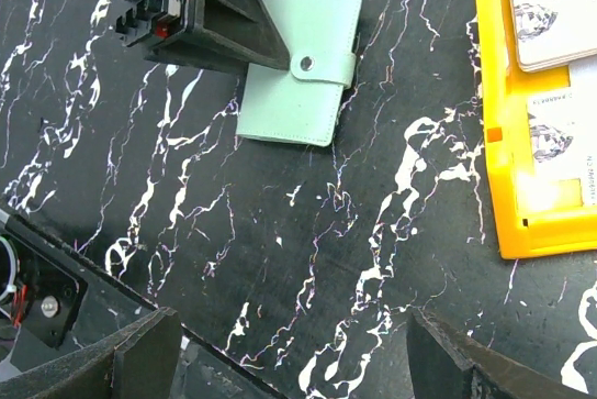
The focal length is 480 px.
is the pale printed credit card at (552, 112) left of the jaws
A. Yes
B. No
B.
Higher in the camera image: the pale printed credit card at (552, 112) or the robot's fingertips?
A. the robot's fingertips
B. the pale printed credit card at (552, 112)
B.
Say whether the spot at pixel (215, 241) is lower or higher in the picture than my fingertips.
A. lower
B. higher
B.
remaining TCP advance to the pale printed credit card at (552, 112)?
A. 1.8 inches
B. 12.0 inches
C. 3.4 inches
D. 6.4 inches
D.
